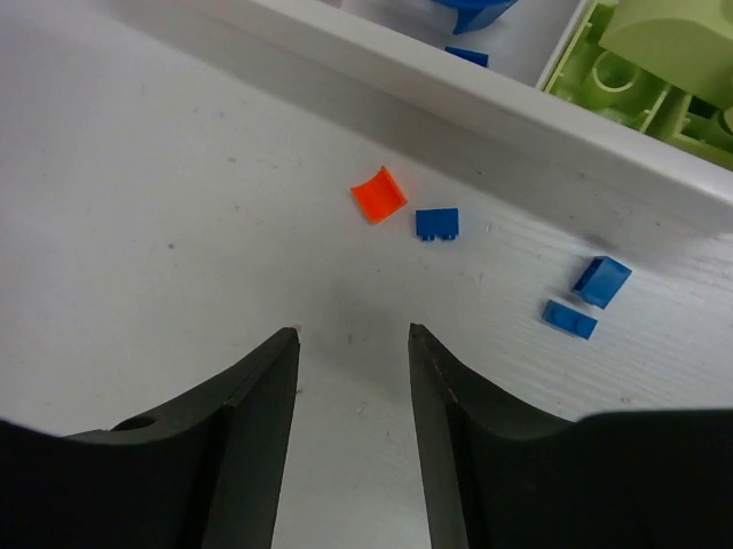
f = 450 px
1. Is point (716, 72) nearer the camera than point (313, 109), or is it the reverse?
point (716, 72)
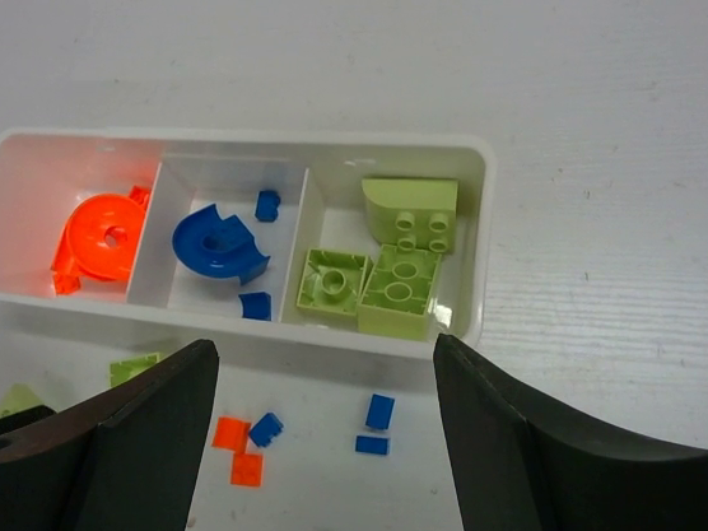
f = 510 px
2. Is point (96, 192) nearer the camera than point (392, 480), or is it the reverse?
point (392, 480)
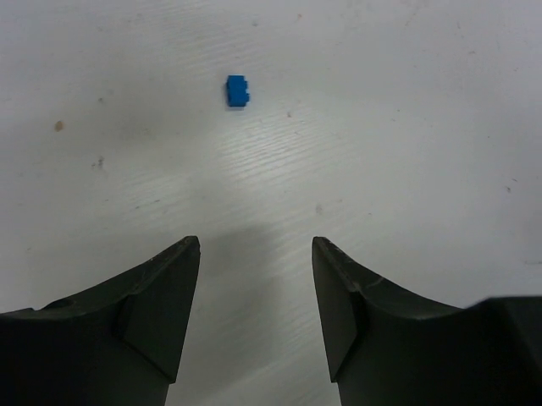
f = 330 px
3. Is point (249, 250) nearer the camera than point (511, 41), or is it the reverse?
point (249, 250)
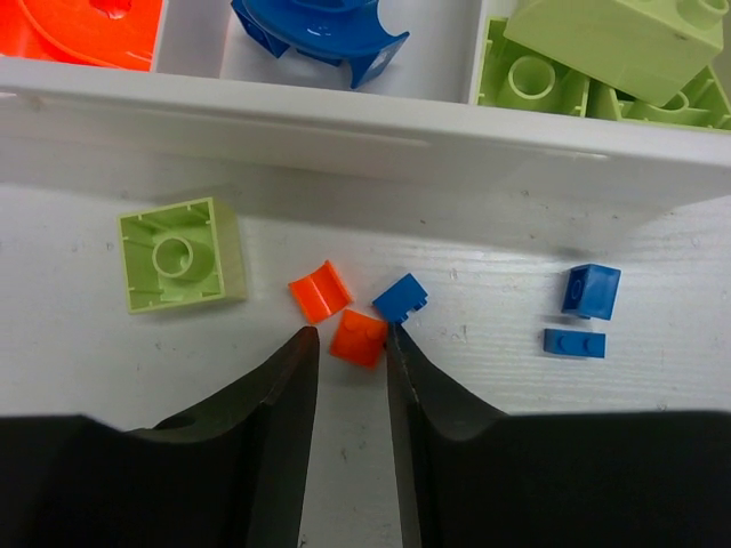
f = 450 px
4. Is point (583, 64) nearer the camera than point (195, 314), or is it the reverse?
point (583, 64)
